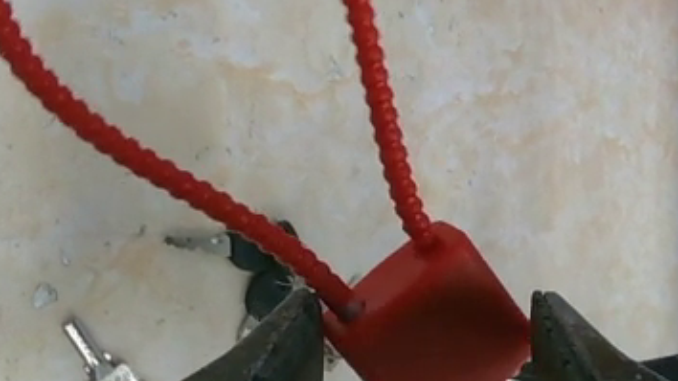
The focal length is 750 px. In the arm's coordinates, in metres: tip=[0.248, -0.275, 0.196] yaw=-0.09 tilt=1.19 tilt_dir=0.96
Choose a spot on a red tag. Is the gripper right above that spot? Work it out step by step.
Red tag: at (439, 337)
Where the gripper would land: (430, 311)
Gap right in the picture ≈ -0.006 m
Gap up in the picture ≈ -0.005 m
Picture right, in the arm's axes = (cos(yaw), sin(yaw)) = (cos(-0.09), sin(-0.09)) = (0.996, -0.090)
Picture up, in the arm's axes = (-sin(yaw), cos(yaw)) = (0.090, 0.996)
Move = gap right · picture right + gap up · picture up = -0.006 · (0.996, -0.090) + (-0.005) · (0.090, 0.996) = (-0.006, -0.004) m
New position = tip + move = (0.248, -0.275) + (-0.006, -0.004) = (0.242, -0.279) m
Distance to move = √((-0.006)² + (-0.004)²) = 0.007 m
Lined up (within 0.02 m)? 0.007 < 0.02, so yes
